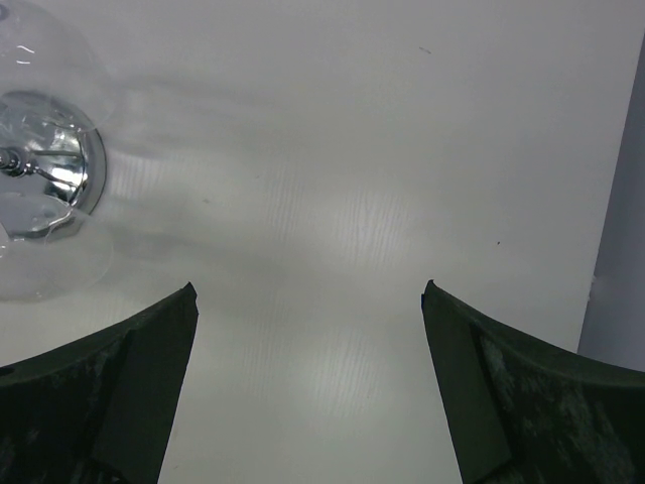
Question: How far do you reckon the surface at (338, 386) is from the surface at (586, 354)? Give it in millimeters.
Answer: 261 millimeters

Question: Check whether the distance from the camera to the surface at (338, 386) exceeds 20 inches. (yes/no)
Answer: no

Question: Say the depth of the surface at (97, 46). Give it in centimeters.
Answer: 39 centimeters

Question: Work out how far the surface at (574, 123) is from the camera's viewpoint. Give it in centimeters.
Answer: 40 centimeters

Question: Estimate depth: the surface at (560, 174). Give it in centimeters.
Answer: 40 centimeters

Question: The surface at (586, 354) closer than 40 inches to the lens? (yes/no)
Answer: yes

